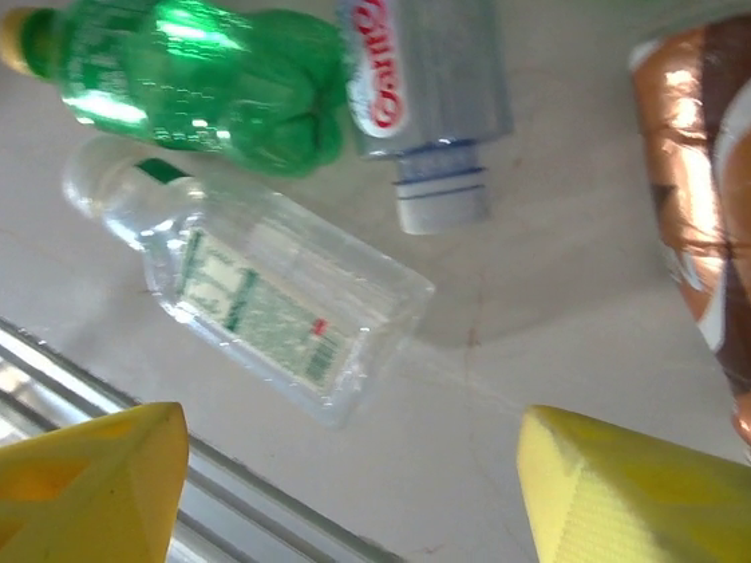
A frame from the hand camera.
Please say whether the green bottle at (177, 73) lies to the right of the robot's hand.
No.
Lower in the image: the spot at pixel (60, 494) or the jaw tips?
The spot at pixel (60, 494).
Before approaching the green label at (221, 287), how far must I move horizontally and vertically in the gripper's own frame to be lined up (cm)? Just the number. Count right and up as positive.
(-4.7, -2.9)
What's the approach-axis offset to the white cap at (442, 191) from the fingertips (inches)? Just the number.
3.7
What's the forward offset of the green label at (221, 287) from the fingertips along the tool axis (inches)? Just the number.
3.7
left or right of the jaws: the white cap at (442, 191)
right
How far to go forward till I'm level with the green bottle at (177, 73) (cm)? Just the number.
12.7
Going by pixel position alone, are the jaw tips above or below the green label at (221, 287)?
Below.
